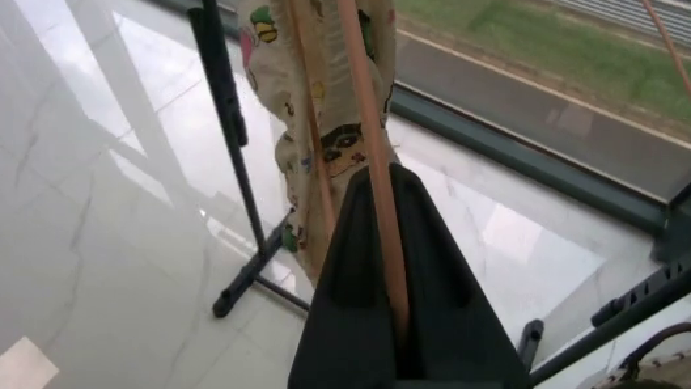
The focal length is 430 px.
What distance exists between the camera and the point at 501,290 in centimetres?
118.4

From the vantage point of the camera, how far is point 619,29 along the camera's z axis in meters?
1.044

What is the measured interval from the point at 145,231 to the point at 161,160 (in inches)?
10.96

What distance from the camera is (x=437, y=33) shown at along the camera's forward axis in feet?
4.426

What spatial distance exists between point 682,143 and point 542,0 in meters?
0.548

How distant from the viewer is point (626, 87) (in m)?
1.128

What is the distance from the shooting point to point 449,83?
1449 mm

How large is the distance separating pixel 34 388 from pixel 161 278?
37.6 cm

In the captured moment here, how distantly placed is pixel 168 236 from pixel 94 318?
0.948 ft

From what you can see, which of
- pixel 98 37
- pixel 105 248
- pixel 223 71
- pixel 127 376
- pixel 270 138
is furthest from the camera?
pixel 98 37

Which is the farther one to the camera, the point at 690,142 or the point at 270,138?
the point at 270,138

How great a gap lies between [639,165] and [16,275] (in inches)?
72.65

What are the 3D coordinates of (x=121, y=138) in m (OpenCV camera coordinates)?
(-0.798, -0.200, 1.500)

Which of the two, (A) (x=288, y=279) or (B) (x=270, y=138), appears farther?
(B) (x=270, y=138)

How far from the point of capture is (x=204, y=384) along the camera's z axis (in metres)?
1.041

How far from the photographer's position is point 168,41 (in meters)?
1.815

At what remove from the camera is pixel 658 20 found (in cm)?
94.6

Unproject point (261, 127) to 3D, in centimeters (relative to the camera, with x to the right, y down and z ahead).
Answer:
(-30.4, -24.1, 153.3)

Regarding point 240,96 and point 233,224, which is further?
point 240,96

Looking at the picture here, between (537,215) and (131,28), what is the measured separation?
1.838 meters

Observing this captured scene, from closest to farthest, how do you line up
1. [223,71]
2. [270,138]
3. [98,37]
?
[223,71] < [270,138] < [98,37]

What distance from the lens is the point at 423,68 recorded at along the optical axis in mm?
1470

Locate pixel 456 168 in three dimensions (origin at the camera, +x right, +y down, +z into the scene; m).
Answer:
(0.372, -0.087, 1.422)
